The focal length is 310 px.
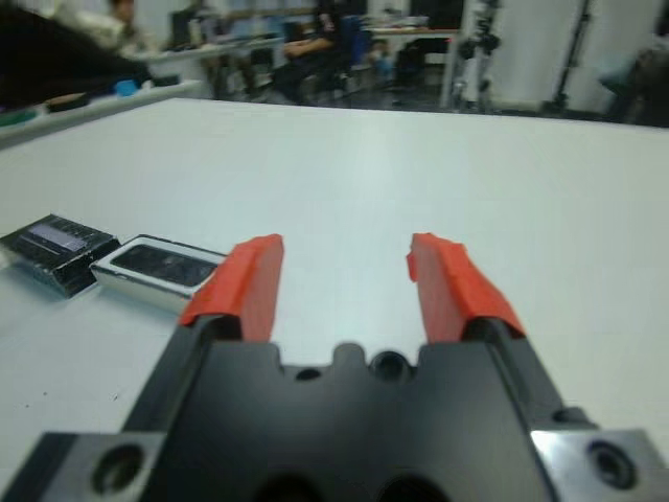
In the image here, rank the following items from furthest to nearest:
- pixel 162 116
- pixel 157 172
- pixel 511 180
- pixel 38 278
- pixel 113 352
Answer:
pixel 162 116, pixel 157 172, pixel 511 180, pixel 38 278, pixel 113 352

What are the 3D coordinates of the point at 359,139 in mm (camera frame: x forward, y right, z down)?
(484, 22, -204)

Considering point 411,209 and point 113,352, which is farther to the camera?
point 411,209

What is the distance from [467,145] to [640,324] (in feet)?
1.082

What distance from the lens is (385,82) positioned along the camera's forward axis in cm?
286.0

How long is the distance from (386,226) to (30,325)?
281mm

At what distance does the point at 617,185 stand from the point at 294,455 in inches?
16.79

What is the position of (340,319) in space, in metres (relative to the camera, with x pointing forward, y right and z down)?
(0.203, -0.003, 0.032)

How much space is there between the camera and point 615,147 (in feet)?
1.356

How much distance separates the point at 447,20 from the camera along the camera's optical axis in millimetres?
2254

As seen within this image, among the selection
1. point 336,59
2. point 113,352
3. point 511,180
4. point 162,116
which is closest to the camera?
point 113,352

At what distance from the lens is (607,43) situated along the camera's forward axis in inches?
82.14

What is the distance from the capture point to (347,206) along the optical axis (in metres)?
0.321

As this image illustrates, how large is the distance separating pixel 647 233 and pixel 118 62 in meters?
1.287

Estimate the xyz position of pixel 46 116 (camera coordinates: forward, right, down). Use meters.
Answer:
(0.741, -0.730, -0.378)

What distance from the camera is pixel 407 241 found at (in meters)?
0.268

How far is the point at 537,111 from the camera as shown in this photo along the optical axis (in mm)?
2526

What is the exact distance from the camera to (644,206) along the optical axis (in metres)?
0.292

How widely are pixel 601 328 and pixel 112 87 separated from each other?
123.5 centimetres

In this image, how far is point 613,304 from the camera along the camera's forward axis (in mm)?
200

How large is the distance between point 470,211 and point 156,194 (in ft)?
1.162

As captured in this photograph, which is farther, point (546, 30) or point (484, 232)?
point (546, 30)

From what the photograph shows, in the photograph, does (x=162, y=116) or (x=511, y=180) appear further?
(x=162, y=116)
